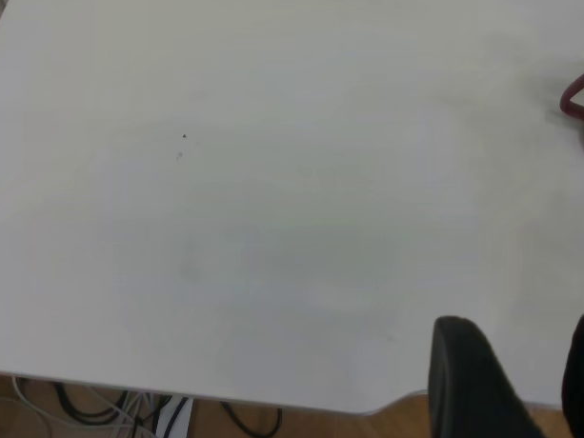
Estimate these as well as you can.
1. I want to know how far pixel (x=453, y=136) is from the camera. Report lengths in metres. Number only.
0.57
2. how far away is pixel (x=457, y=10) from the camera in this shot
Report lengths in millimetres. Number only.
637
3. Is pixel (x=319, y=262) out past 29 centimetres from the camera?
Yes.
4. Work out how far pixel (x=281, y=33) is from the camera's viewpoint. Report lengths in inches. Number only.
24
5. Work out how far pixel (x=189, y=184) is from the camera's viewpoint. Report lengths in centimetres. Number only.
54
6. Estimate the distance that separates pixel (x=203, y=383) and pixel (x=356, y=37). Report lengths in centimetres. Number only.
38
